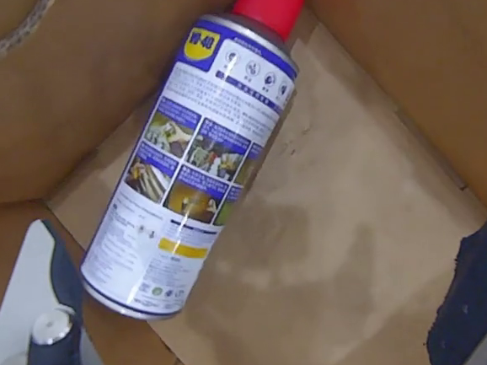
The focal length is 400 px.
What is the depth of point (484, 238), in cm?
9.7
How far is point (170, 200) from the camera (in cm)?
20.3
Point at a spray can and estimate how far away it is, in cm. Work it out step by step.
Location: (223, 98)
Endpoints: (148, 118), (253, 169)
Span in pixels = √((253 - 148)² + (169 - 118)²) = 117 px
True span ≈ 6.1 cm
Distance from the camera = focal length × true span / span in pixels = 400 × 6.1 / 117 = 20.9 cm
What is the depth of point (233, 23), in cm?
19.4
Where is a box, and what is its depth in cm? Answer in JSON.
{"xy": [473, 64], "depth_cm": 14.1}
